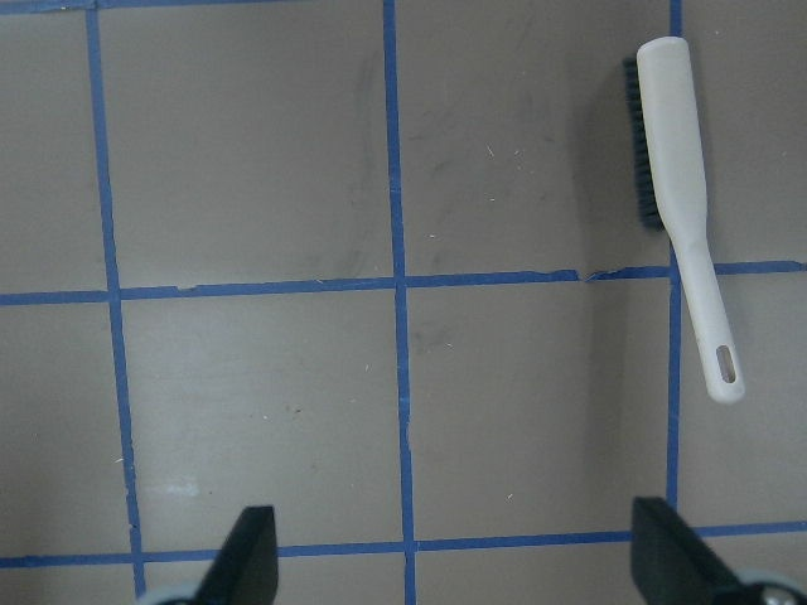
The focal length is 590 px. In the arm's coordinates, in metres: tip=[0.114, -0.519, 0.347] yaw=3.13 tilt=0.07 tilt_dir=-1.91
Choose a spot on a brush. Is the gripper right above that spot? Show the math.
Brush: pixel (671, 179)
Where the gripper would land: (415, 353)
Error right in the image ≈ 0.196 m
Error up in the image ≈ 0.136 m
Image right, in the arm's axes = (cos(yaw), sin(yaw)) = (cos(3.13), sin(3.13)) = (-1.000, 0.012)
Image up, in the arm's axes = (-sin(yaw), cos(yaw)) = (-0.012, -1.000)
Move = error right × image right + error up × image up = 0.196 × (-1.000, 0.012) + 0.136 × (-0.012, -1.000) = (-0.198, -0.134) m
New position = tip + move = (0.114, -0.519) + (-0.198, -0.134) = (-0.084, -0.653) m
Length of the move = √((-0.198)² + (-0.134)²) = 0.239 m
Lined up (within 0.02 m)? 0.239 ≥ 0.02, so no
